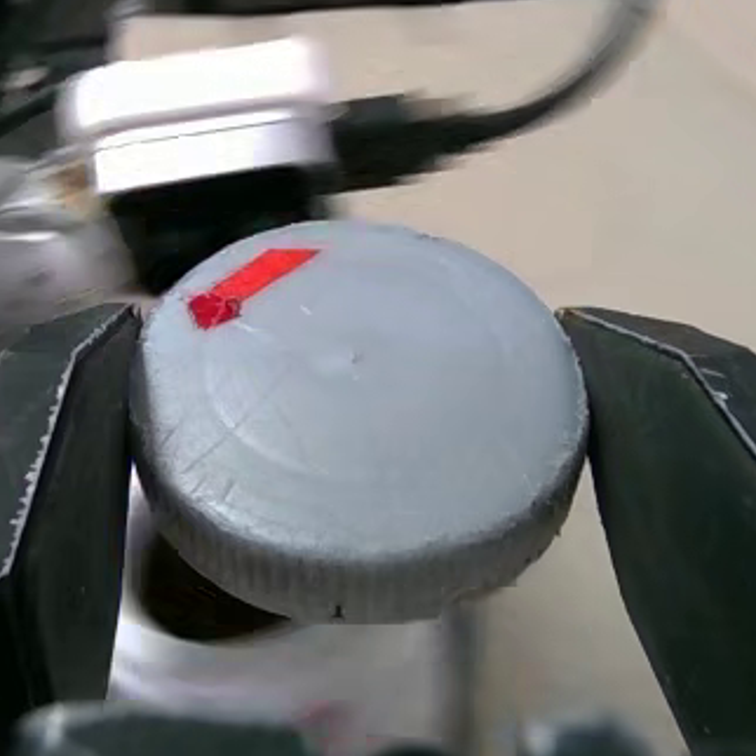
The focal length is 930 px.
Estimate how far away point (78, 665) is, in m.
0.07
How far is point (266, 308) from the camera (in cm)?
10.0
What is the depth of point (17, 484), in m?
0.07
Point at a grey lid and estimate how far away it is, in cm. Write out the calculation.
Position in the image: (362, 407)
Opposite edges: (135, 421), (585, 421)
Span in the image = 585 - 135 = 450 px
Actual span: about 4.3 cm
Distance = focal length * actual span / span in the image = 930 * 4.3 / 450 = 8.9 cm
